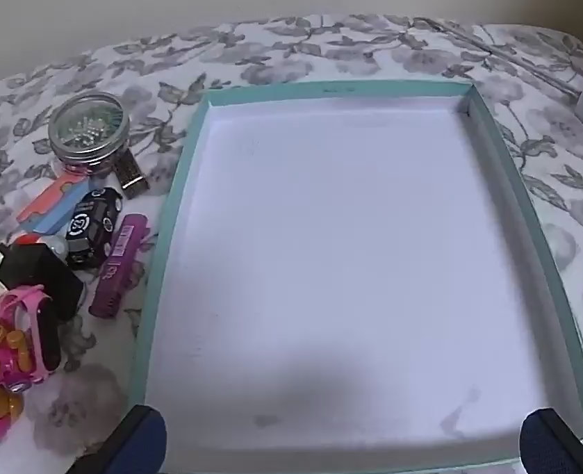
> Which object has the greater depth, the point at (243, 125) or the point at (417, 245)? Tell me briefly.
The more distant is the point at (243, 125).
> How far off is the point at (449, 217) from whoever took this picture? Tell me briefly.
274 mm.
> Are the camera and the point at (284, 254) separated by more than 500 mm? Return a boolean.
false
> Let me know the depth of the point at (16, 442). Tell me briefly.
Close to 207 mm.
